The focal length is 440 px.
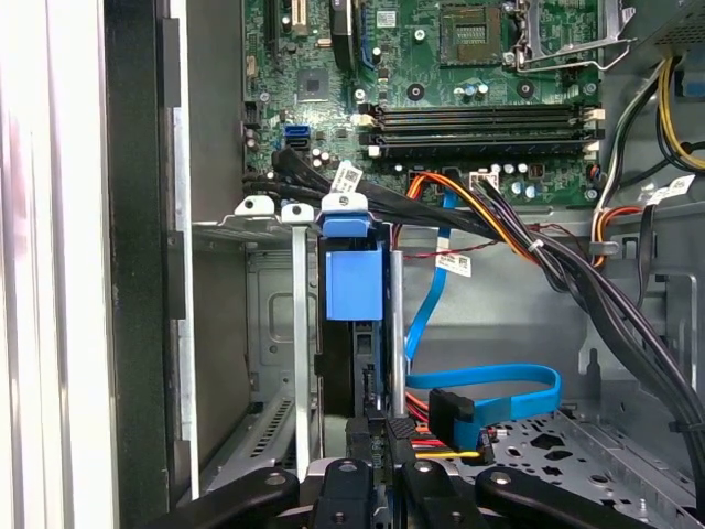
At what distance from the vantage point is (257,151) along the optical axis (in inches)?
11.89

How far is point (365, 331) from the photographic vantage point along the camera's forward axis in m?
0.171

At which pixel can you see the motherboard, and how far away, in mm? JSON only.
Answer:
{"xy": [441, 66], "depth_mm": 300}

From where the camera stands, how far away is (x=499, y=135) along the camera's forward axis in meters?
0.291

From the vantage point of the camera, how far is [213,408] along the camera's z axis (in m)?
0.228

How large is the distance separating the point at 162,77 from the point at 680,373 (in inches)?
9.64

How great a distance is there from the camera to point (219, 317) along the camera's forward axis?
0.252m

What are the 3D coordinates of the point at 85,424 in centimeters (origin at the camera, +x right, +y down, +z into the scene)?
(-20.6, 12.1, 33.8)

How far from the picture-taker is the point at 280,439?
9.41 inches

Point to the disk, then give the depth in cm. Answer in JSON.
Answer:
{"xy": [353, 281], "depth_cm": 16.5}

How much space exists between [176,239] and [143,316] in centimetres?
2.9

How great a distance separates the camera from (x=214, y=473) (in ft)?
0.661

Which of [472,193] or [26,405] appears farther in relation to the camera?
[26,405]

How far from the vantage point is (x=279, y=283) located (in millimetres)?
320

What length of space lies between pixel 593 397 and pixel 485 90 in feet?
0.761

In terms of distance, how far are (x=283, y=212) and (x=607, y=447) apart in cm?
23.9

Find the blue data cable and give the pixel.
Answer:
(496, 374)

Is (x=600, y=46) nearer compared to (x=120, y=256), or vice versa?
(x=120, y=256)

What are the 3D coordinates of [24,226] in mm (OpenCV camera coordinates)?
(-253, -33, 336)

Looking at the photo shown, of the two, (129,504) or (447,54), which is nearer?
(129,504)
